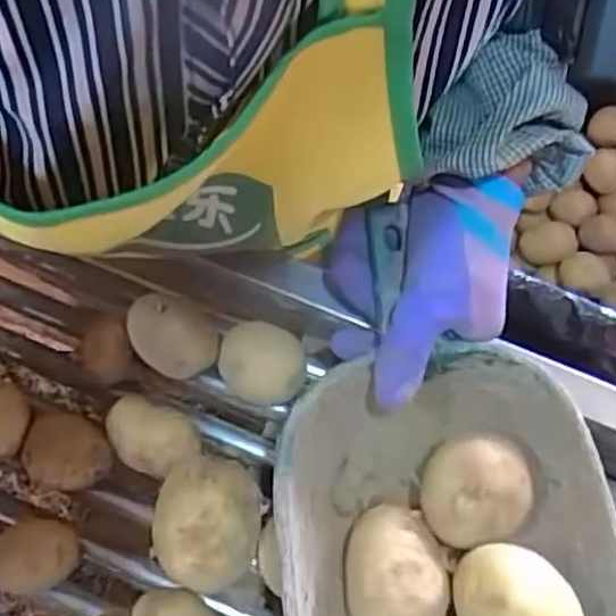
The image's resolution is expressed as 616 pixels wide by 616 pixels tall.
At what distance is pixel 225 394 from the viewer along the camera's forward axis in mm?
499

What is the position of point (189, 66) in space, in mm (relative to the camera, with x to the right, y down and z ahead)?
(-41, -84, 258)

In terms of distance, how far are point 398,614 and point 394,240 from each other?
19.7 cm

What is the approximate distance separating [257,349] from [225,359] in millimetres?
21

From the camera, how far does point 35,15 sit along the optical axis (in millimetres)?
229

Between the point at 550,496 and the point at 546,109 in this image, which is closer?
the point at 546,109

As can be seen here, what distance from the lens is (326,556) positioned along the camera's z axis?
426 millimetres

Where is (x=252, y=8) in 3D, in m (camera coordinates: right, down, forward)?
(-0.017, -0.094, 0.232)

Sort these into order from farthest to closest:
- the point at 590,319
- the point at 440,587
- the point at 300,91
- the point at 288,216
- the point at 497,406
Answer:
1. the point at 590,319
2. the point at 497,406
3. the point at 440,587
4. the point at 288,216
5. the point at 300,91

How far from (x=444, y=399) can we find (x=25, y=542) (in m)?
0.26

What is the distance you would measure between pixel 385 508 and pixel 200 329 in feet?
0.49

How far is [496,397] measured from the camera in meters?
0.45

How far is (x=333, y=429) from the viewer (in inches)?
17.71

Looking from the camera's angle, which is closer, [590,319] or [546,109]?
[546,109]

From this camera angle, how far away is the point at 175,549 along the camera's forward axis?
0.42m

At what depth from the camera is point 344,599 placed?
1.364 ft

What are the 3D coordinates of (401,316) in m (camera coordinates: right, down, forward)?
(0.050, 0.004, 0.402)

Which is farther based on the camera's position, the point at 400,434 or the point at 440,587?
the point at 400,434

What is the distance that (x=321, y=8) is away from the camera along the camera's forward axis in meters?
0.25

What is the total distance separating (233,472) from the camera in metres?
0.43

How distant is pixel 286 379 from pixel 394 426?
0.232 ft

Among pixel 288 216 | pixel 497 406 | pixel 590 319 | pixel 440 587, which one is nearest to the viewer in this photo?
pixel 288 216

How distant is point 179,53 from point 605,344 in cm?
51.6
